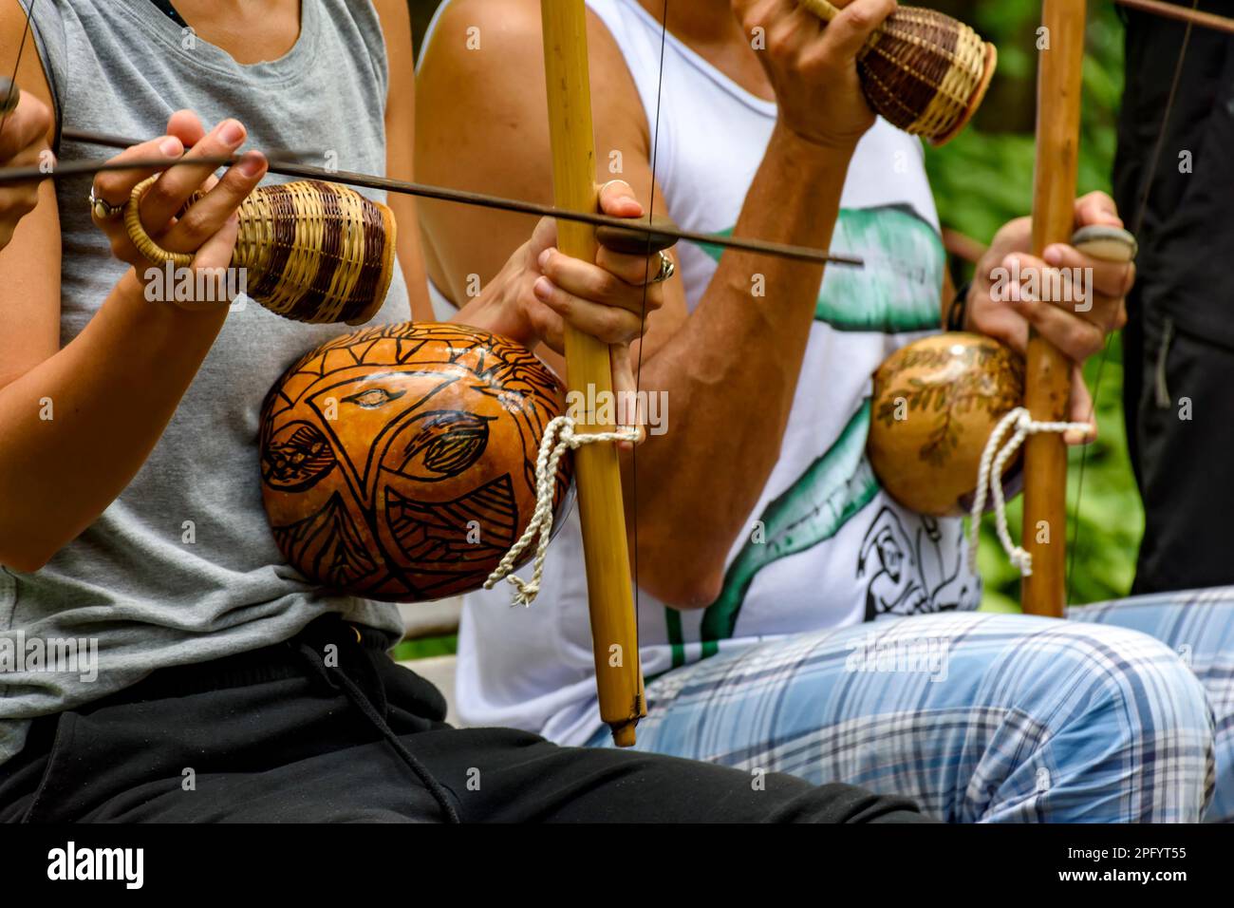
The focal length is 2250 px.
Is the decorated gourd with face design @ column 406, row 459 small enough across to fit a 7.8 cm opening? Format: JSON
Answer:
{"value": false}
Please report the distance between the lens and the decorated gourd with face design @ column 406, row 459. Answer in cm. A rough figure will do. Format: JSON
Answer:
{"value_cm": 104}
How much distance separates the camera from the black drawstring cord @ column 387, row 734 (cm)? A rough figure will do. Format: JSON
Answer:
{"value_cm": 106}
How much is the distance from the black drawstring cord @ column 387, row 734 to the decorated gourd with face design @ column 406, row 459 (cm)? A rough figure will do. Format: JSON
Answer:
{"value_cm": 13}
